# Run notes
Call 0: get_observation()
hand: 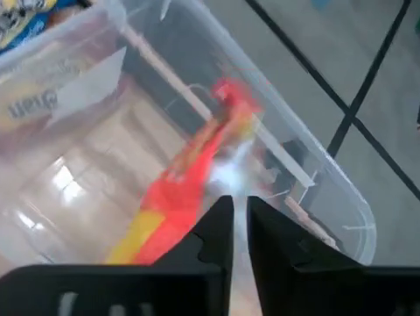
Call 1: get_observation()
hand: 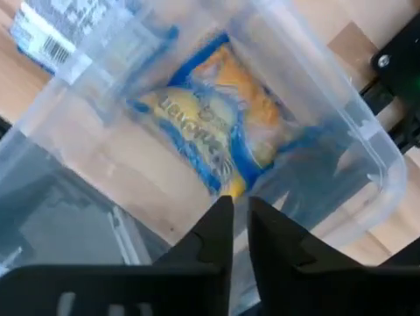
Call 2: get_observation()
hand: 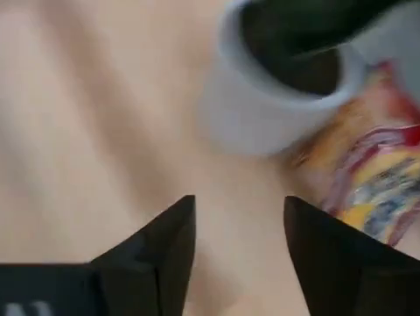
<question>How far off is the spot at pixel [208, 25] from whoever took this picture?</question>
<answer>240 millimeters</answer>
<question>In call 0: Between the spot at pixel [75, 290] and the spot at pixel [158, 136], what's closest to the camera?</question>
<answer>The spot at pixel [75, 290]</answer>
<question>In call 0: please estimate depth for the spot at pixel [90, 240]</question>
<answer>259 millimeters</answer>
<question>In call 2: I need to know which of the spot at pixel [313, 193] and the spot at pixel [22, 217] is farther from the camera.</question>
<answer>The spot at pixel [313, 193]</answer>
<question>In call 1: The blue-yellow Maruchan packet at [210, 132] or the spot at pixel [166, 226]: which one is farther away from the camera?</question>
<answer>The spot at pixel [166, 226]</answer>
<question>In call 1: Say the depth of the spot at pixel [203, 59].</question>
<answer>277 millimeters</answer>
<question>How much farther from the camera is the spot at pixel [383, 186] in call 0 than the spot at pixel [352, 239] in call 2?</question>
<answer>1961 millimeters</answer>
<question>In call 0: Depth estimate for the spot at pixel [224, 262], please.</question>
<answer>62 millimeters</answer>
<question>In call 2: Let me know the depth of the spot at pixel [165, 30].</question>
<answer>227 millimeters</answer>
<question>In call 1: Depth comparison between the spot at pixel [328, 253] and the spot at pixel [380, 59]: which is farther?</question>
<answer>The spot at pixel [380, 59]</answer>
